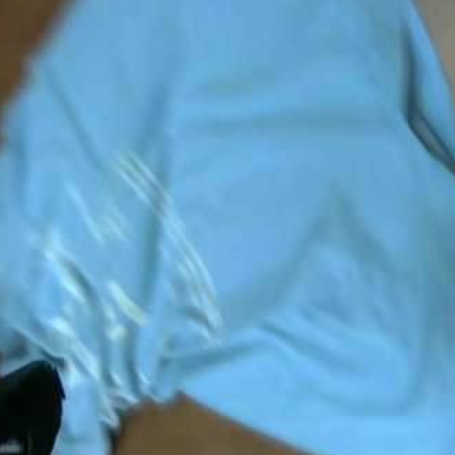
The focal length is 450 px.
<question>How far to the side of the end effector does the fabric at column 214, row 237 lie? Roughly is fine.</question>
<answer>The side-to-side move that centers the gripper on the fabric at column 214, row 237 is 5 centimetres left.</answer>
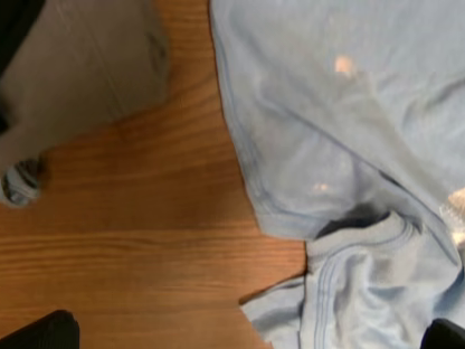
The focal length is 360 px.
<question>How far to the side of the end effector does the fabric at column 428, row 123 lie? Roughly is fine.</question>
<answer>The side-to-side move that centers the gripper on the fabric at column 428, row 123 is 13 centimetres right.</answer>
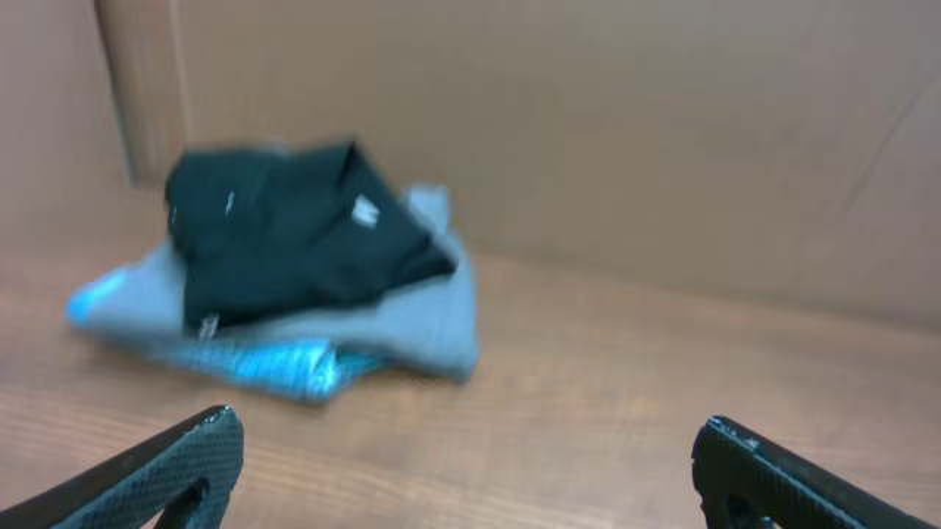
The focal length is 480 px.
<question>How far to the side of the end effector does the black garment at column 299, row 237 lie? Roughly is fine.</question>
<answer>The side-to-side move that centers the gripper on the black garment at column 299, row 237 is 13 centimetres left.</answer>
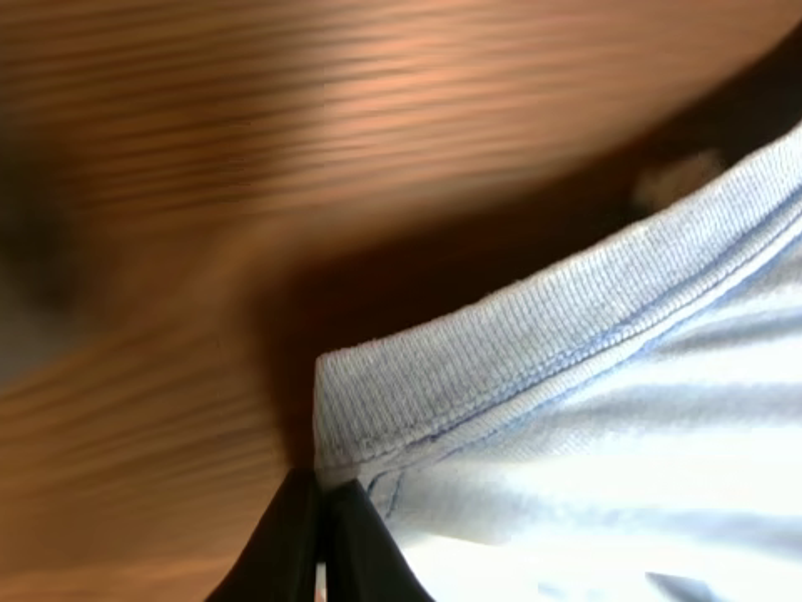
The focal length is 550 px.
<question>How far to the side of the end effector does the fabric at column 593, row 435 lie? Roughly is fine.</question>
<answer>The side-to-side move that centers the gripper on the fabric at column 593, row 435 is 9 centimetres right.</answer>
